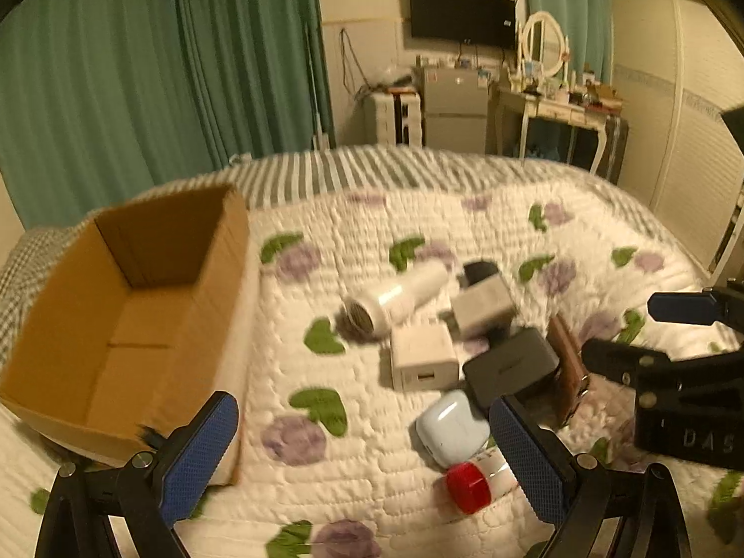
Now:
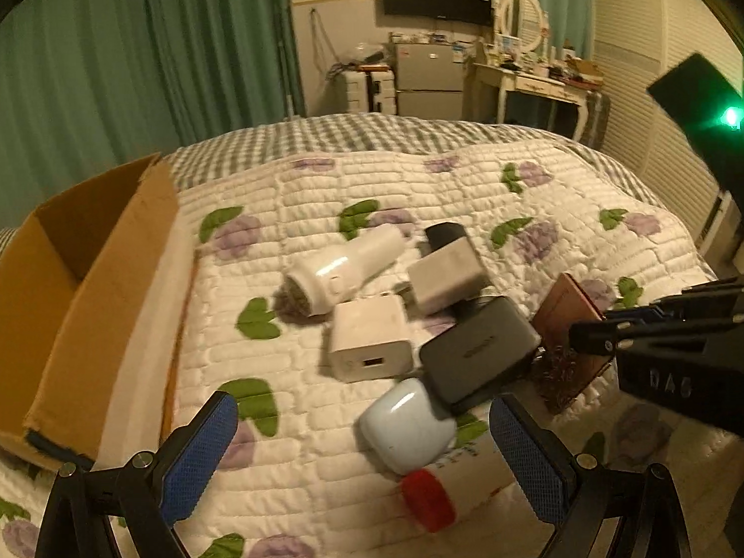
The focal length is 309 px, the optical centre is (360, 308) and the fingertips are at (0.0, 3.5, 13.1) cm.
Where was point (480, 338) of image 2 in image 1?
[511, 359]
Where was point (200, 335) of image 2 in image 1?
[269, 349]
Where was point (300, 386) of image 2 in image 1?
[364, 395]
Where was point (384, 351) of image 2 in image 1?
[435, 368]
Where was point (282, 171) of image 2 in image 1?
[338, 204]
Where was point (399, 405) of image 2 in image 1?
[446, 411]
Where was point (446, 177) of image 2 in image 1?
[481, 216]
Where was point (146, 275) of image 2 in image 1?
[233, 294]
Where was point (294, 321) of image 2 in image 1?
[355, 340]
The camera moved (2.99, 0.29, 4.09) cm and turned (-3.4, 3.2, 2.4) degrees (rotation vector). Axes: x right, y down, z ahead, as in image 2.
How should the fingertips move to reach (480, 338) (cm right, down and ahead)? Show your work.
Same point in image 1: (511, 359)
Lens distortion: too large to triangulate
Estimated depth ≈ 16.4 cm
Right of the camera ≈ 6.8 cm
Down from the camera ≈ 1.7 cm
From the fingertips = (right, down, depth) - fingertips = (6.8, 1.7, 16.4) - (0.0, 3.5, 13.1) = (6.8, -1.8, 3.3) cm
Between the fingers? no
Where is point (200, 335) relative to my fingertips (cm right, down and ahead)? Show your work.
Same point in image 1: (269, 349)
Lens distortion: too large to triangulate
Estimated depth ≈ 20.8 cm
Right of the camera ≈ -11.9 cm
Down from the camera ≈ 2.1 cm
From the fingertips = (right, down, depth) - fingertips = (-11.9, 2.1, 20.8) - (0.0, 3.5, 13.1) = (-11.9, -1.4, 7.7) cm
Between the fingers? no
